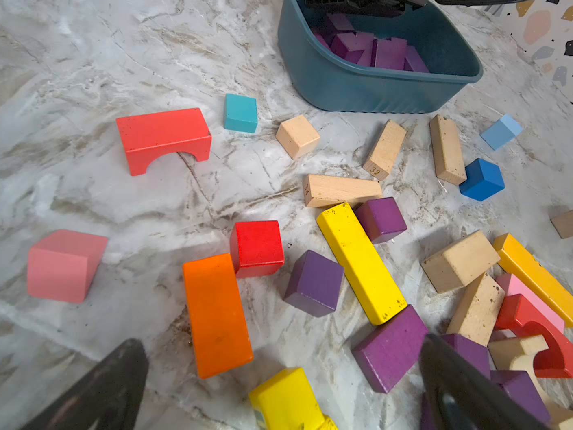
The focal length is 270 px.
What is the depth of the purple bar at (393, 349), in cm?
20.2
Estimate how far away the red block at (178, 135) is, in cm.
17.6
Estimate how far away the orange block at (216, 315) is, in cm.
14.0
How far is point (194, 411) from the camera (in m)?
0.151
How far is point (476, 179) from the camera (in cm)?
29.5
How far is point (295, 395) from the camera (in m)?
0.149
